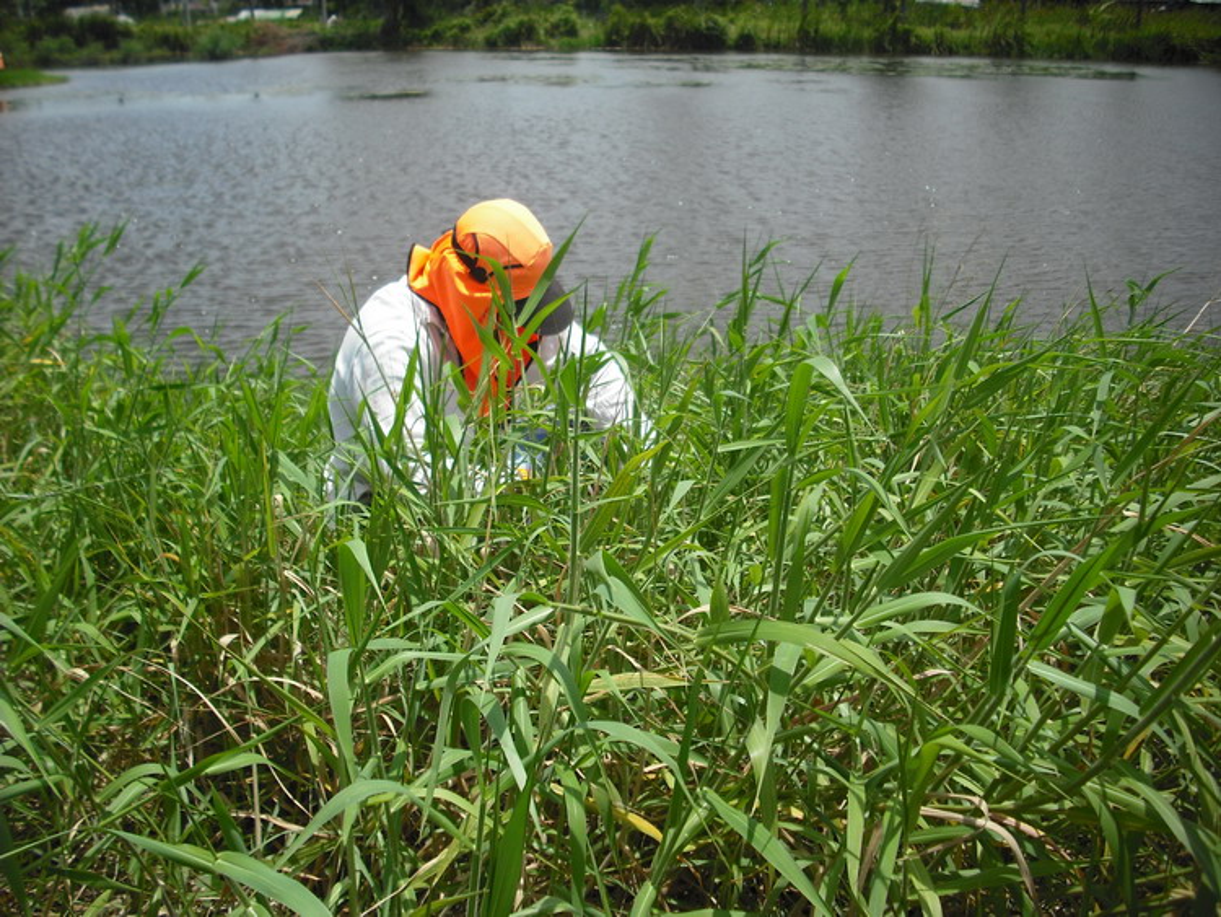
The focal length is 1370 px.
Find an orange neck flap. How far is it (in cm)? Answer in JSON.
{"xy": [463, 313], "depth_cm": 247.0}
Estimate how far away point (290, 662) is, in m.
1.94
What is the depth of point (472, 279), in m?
2.46
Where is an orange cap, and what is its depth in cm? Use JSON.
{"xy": [476, 277], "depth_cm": 245.9}
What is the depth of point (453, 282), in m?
2.46
